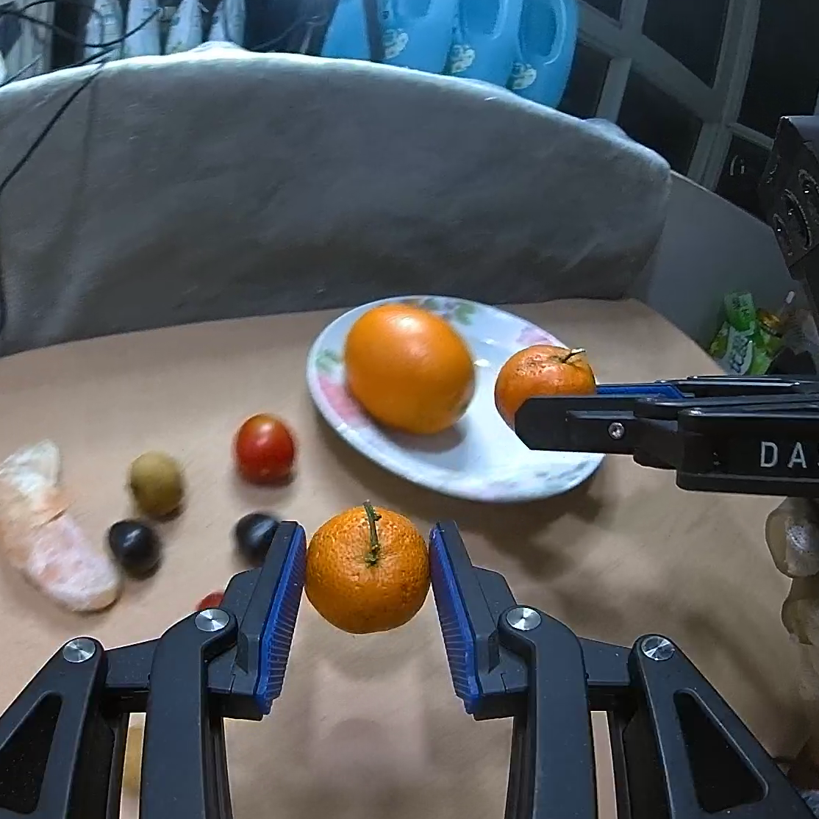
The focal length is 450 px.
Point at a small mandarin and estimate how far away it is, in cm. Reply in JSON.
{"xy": [366, 569], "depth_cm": 10.9}
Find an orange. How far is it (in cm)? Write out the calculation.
Location: (410, 367)
Edges: (343, 355), (475, 381)
Apparent size = √((475 - 343)² + (381 - 355)²) = 135 px
Actual size ≈ 6.8 cm
Distance = focal length × actual size / apparent size = 450 × 6.8 / 135 = 22.7 cm
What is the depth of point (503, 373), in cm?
16.6
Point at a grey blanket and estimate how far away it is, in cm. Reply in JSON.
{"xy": [267, 209], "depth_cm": 26.8}
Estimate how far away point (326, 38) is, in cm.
34.4
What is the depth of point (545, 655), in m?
0.066
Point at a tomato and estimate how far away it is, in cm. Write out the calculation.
Location: (265, 448)
Edges: (265, 413), (265, 487)
Apparent size = 487 - 413 = 74 px
Actual size ≈ 3.5 cm
Distance = focal length × actual size / apparent size = 450 × 3.5 / 74 = 21.3 cm
